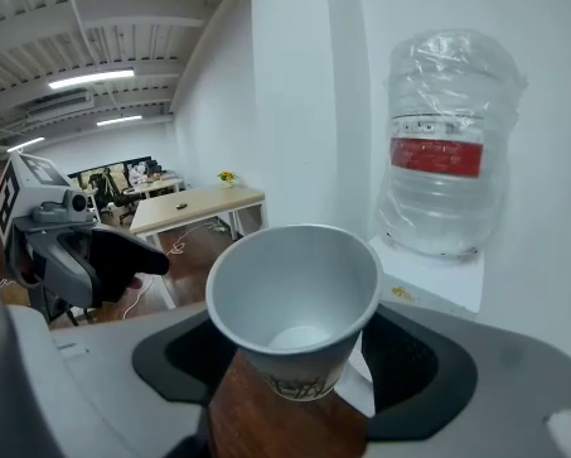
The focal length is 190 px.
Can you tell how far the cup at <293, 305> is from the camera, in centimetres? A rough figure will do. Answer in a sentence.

The distance between the lens and the cup at <293, 305> is 11 cm.

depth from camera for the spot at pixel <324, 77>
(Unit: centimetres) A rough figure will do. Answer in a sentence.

The camera is separated from the spot at pixel <324, 77> by 52 cm.

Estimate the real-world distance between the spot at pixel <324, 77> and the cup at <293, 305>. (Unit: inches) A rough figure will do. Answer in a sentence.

A string stretched from the spot at pixel <324, 77> to the cup at <293, 305> would measure 28 in.

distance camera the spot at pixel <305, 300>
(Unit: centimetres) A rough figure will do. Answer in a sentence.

The camera sees the spot at pixel <305, 300> at a depth of 11 cm.

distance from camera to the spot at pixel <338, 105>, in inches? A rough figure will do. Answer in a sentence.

The camera is separated from the spot at pixel <338, 105> by 21 in.

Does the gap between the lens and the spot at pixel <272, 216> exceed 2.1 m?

no

